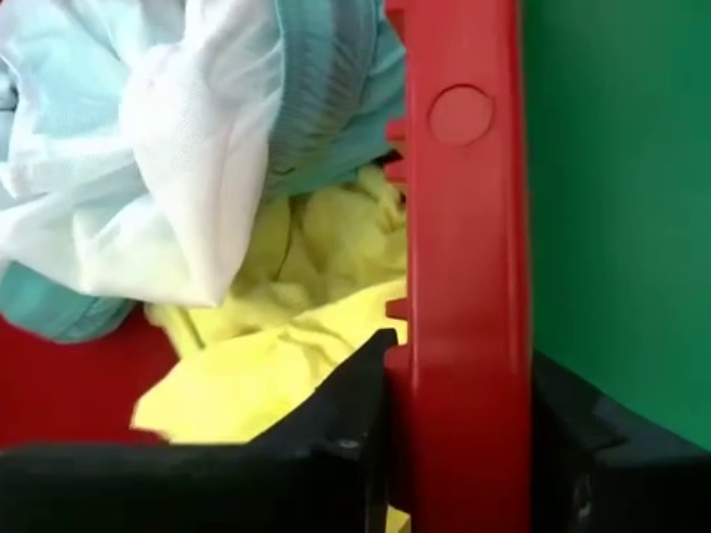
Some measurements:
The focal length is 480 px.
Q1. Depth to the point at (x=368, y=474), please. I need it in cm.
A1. 6

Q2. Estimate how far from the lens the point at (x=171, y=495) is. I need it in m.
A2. 0.04

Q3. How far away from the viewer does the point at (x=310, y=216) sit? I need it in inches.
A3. 8

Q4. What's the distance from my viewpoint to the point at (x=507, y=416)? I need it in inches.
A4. 3

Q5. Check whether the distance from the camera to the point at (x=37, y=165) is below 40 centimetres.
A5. Yes.

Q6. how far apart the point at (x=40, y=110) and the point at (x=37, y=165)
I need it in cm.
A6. 2

